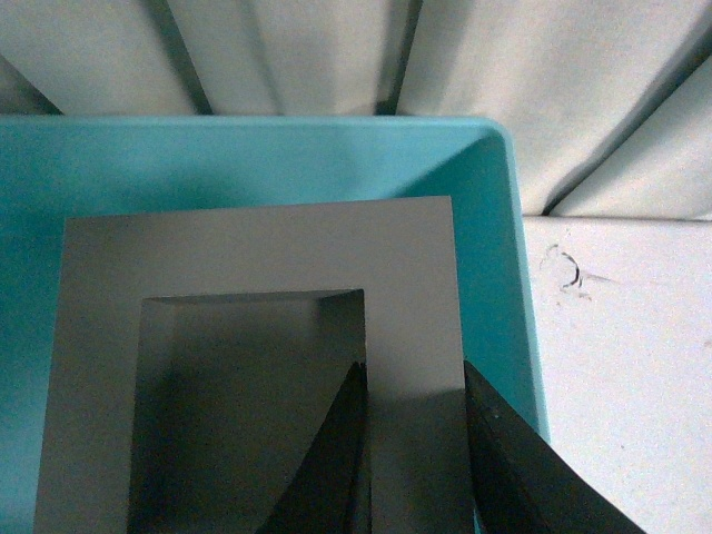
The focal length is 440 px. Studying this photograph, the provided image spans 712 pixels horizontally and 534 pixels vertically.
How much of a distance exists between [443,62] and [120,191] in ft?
0.563

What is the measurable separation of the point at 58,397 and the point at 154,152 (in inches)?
5.45

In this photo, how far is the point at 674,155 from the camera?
0.209 meters

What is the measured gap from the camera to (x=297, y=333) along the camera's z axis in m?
0.105

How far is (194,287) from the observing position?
93 mm

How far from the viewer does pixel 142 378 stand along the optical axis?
0.093 m

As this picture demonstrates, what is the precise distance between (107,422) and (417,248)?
0.237ft

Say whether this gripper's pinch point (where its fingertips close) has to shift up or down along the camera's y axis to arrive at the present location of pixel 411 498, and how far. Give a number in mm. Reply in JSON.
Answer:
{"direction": "down", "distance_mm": 19}

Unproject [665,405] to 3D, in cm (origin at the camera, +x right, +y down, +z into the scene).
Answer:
(16.9, 7.3, 24.0)

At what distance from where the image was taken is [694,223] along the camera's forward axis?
28.0 cm

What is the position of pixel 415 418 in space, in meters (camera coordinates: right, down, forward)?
(0.011, 0.028, 0.084)

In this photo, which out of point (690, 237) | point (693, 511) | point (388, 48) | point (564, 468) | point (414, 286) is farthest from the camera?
point (690, 237)

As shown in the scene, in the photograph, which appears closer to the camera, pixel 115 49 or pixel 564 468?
pixel 564 468

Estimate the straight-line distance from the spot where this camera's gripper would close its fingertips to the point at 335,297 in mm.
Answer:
22

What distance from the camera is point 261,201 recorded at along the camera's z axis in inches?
9.16

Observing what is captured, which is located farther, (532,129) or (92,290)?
(532,129)

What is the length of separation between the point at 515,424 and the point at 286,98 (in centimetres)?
15.4

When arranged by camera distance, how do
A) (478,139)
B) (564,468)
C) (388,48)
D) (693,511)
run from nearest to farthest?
(564,468), (388,48), (478,139), (693,511)

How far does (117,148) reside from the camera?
197 millimetres

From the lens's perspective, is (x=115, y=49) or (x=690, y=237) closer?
(x=115, y=49)

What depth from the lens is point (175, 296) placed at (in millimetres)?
93

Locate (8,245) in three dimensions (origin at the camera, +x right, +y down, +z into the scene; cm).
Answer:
(-21.0, -1.6, 26.5)

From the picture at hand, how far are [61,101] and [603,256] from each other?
11.68 inches

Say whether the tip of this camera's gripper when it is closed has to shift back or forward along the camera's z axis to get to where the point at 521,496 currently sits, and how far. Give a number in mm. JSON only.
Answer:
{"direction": "back", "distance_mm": 37}

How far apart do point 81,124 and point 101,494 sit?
0.160 metres

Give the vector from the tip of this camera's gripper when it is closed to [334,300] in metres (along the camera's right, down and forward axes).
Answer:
(-0.013, -0.016, 0.005)

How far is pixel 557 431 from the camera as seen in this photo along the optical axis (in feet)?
0.774
